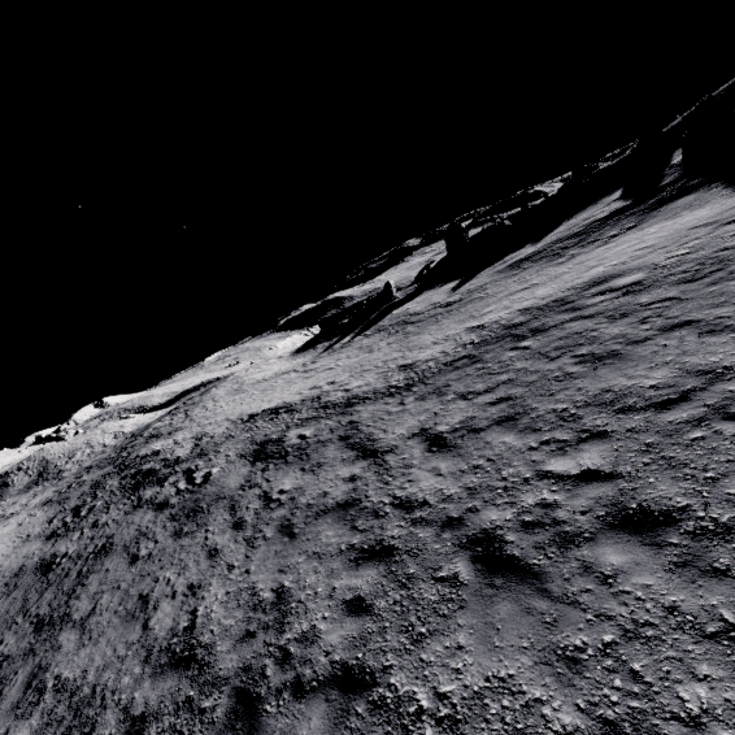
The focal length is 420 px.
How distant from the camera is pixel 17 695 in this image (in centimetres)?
939

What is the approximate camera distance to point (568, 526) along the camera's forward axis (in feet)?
18.8

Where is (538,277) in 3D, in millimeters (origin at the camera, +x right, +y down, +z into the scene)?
(9168, -4862, 22351)

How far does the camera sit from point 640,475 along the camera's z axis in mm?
5826

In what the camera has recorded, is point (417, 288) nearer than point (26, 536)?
No

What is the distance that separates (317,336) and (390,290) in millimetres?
9339

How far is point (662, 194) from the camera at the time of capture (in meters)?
22.9

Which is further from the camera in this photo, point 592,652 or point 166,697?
point 166,697

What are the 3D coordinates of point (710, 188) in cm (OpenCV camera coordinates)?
(1531, -797, 1847)

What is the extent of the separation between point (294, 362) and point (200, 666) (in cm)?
3117

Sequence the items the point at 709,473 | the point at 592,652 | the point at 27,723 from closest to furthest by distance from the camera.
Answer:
the point at 592,652 < the point at 709,473 < the point at 27,723

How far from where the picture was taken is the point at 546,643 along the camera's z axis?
452 centimetres

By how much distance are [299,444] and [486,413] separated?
7.55 m

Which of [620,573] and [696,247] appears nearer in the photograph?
[620,573]

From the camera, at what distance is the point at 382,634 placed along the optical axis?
5.82m

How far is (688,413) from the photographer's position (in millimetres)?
6404

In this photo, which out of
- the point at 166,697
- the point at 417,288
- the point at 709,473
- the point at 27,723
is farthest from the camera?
the point at 417,288

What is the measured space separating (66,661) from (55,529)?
12.3 meters

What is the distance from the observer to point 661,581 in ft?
14.6

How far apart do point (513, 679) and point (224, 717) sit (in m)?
4.32

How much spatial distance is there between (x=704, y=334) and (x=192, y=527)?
14.1 meters

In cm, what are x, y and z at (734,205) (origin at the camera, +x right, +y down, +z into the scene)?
(1313, -580, 1485)

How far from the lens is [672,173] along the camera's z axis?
1045 inches
